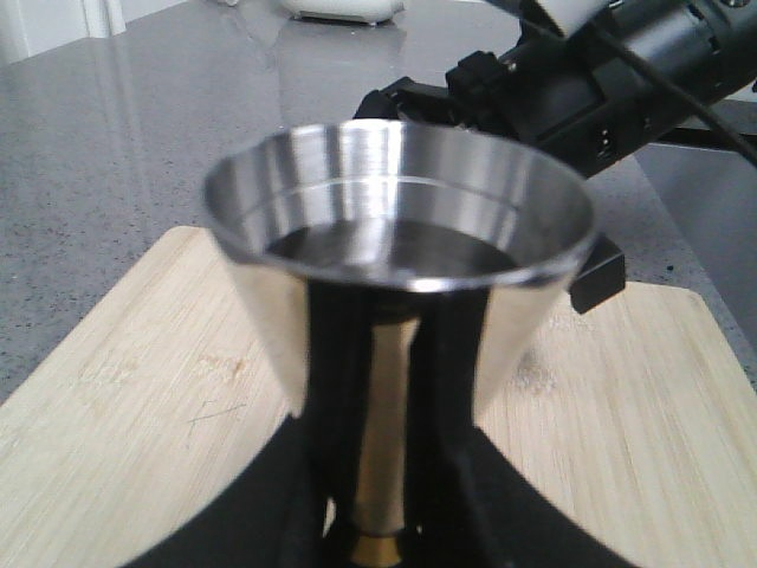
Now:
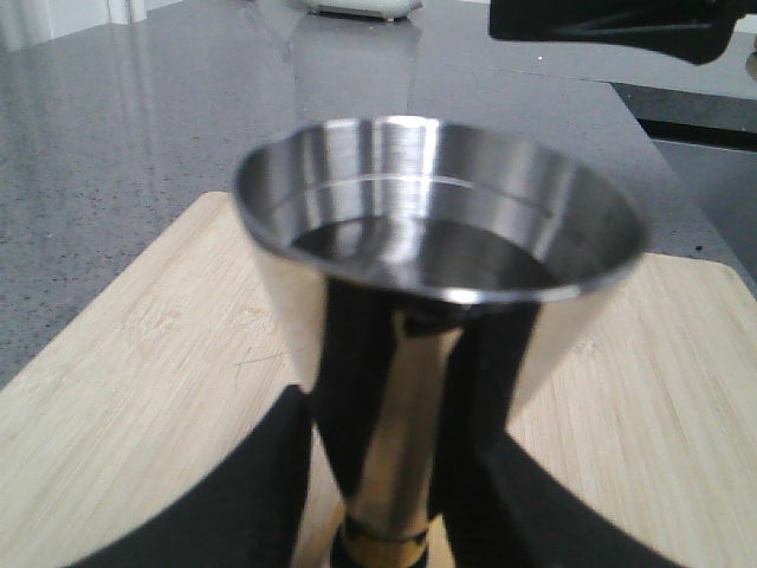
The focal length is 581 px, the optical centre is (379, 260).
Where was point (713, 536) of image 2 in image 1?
out of view
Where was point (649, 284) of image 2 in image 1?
[614, 315]
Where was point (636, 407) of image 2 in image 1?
[591, 454]
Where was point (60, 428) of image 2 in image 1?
[10, 499]
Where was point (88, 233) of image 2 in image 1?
[54, 273]
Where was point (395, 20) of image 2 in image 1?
[378, 24]
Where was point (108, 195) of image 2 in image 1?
[76, 230]
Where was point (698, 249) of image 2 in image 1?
[669, 269]
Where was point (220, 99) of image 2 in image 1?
[196, 118]
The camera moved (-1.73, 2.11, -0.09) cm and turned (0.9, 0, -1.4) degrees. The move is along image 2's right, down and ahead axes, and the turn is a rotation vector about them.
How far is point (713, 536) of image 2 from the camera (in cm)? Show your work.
Same point in image 1: out of view, so can't triangulate
Depth: about 16.3 cm
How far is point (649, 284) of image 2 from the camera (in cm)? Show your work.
Same point in image 1: (614, 315)
Lens distortion: small
With the camera's turn undone = (614, 315) rotated by (-0.9, 0, 1.4) degrees = (613, 330)
Disparity in y = 330 - 284 = 46 px
Pixels from centre = 330 - 260 = 70 px
Depth = (focal length * move down - pixels from centre * move ahead) / disparity = (581 * 2.11 - 70 * (-0.09)) / 46 = (1225.91 - (-6.3)) / 46 = 1232.21 / 46 = 26.8 cm
